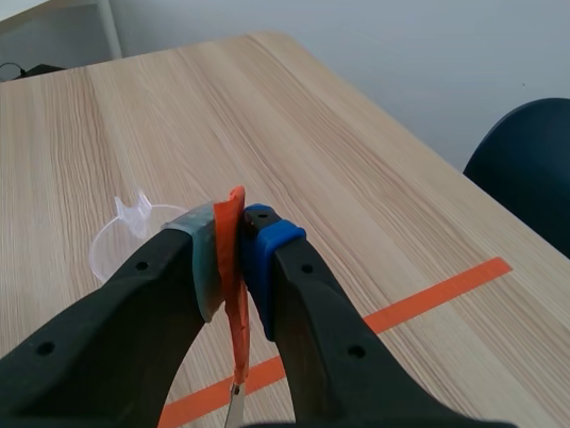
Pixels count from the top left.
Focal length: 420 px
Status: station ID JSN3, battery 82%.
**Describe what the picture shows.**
A black gripper holds something orange between its fingertips above a light wooden table, with a strip of orange tape and a clear round item on the table and a dark chair off to the right.

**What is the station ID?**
The station ID is JSN3.

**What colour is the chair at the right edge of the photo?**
It is a dark navy blue.

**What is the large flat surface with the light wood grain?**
It is a table.

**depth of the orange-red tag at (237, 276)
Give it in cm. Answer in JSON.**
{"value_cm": 11.7}

